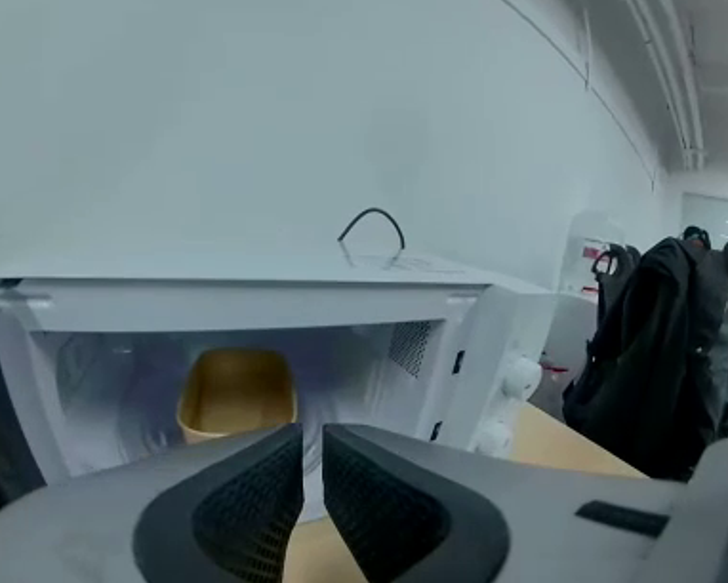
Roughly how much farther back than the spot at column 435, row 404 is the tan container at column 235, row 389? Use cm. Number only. 5.6
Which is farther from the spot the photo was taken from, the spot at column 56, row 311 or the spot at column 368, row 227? spot at column 368, row 227
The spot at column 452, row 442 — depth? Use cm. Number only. 26.7
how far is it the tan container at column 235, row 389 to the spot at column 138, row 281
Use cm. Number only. 23.8
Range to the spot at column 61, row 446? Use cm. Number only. 10.7
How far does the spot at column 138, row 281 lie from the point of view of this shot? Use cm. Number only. 11.4
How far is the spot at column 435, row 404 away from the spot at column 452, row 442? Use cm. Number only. 5.1
